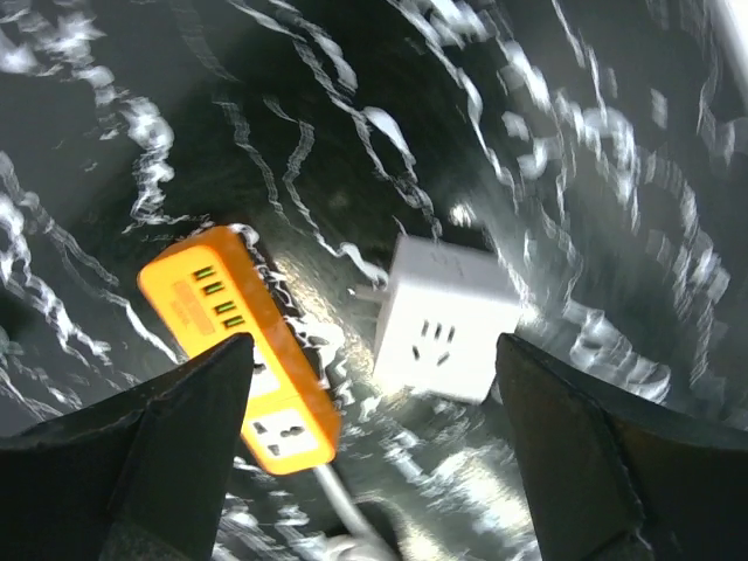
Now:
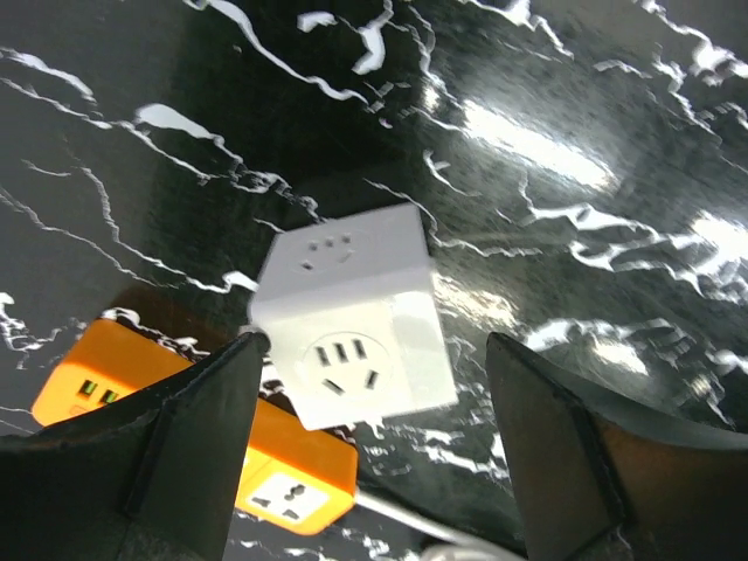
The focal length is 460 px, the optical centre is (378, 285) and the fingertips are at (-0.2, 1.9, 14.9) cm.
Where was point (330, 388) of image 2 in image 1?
[413, 352]
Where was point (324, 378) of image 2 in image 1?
[414, 343]
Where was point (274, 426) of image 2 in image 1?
[302, 374]
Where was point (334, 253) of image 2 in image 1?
[455, 269]
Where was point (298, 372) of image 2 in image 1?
[400, 331]
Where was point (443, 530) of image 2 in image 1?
[362, 520]
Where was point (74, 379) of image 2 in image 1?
[198, 261]
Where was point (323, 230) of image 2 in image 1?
[438, 248]
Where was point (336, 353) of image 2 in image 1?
[434, 330]
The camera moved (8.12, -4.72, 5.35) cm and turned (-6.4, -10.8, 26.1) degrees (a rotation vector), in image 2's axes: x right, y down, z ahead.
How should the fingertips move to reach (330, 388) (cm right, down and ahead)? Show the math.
Same point in image 1: (413, 352)
Lens distortion: small
With the camera's turn undone = (413, 352) rotated by (6.4, 10.8, -26.1) degrees = (514, 261)
Shift in x = 514 − 330 = 184 px
Pixels from centre = 514 − 378 = 136 px
Depth = (focal length × move right − pixels from centre × move ahead) / shift = (460 × 8.12 − 136 × 5.35) / 184 = (3735.2 − 727.6) / 184 = 3007.6 / 184 = 16.3 cm
Right of the camera = (x − centre x) × depth / focal length = (330 − 378) × 16.3 / 460 = -1.7 cm
Down from the camera = (y − centre y) × depth / focal length = (388 − 285) × 16.3 / 460 = 3.6 cm
Offset = (right, down, depth) − fingertips = (-1.7, 3.6, 16.3) − (-0.2, 1.9, 14.9) = (-1.5, 1.7, 1.4) cm
Between the fingers? no
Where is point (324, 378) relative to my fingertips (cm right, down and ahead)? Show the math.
Same point in image 1: (414, 343)
Lens distortion: small
With the camera's turn undone = (414, 343) rotated by (6.4, 10.8, -26.1) degrees = (511, 252)
Shift in x = 511 − 324 = 187 px
Pixels from centre = 511 − 378 = 133 px
Depth = (focal length × move right − pixels from centre × move ahead) / shift = (460 × 8.12 − 133 × 5.35) / 187 = (3735.2 − 711.55) / 187 = 3023.65 / 187 = 16.2 cm
Right of the camera = (x − centre x) × depth / focal length = (324 − 378) × 16.2 / 460 = -1.9 cm
Down from the camera = (y − centre y) × depth / focal length = (378 − 285) × 16.2 / 460 = 3.3 cm
Offset = (right, down, depth) − fingertips = (-1.9, 3.3, 16.2) − (-0.2, 1.9, 14.9) = (-1.7, 1.4, 1.3) cm
Between the fingers? no
